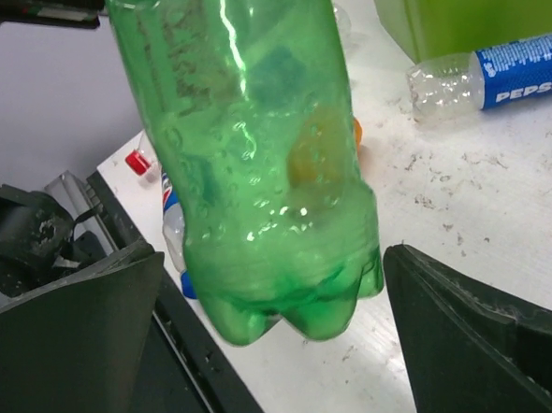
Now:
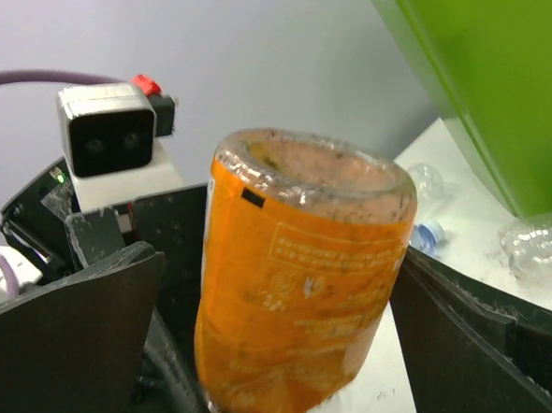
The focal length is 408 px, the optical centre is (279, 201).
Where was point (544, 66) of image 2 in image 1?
out of view
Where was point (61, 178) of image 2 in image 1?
out of view
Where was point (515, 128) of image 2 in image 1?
out of view
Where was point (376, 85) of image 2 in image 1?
out of view
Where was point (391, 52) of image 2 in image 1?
out of view
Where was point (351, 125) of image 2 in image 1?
out of view
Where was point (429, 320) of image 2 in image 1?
on the gripper
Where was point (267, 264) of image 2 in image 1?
moved
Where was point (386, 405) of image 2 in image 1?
hidden
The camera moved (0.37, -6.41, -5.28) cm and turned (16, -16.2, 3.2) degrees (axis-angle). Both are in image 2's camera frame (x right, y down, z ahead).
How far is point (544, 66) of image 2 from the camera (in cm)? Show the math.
Match in image 1: out of view, so can't triangulate
Estimated depth ≈ 37.6 cm
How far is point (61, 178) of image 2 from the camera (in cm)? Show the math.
Match in image 1: out of view, so can't triangulate
Estimated depth ≈ 26.1 cm
